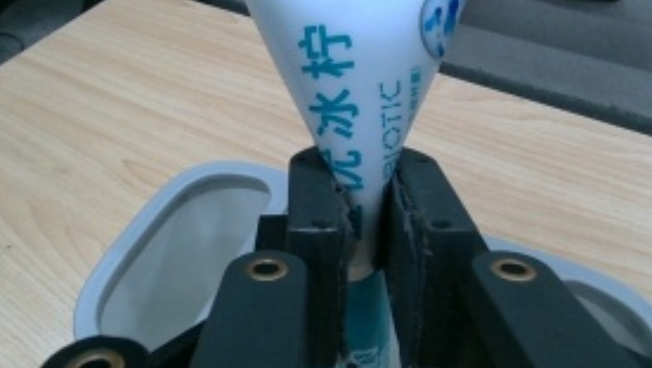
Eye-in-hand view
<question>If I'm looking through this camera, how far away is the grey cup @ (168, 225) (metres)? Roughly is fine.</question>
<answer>0.17 m</answer>
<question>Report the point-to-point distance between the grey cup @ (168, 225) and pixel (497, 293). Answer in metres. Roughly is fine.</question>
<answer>0.12 m</answer>
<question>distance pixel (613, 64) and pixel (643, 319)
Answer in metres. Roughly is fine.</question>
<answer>1.48 m</answer>
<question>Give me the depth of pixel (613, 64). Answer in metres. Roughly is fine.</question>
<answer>1.38 m</answer>
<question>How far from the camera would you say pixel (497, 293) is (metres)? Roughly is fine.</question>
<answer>0.07 m</answer>
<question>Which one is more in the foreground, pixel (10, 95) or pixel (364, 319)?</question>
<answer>Pixel (364, 319)</answer>
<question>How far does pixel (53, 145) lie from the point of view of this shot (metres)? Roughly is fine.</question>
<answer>0.33 m</answer>
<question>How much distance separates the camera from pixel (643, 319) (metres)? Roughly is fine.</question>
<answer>0.12 m</answer>
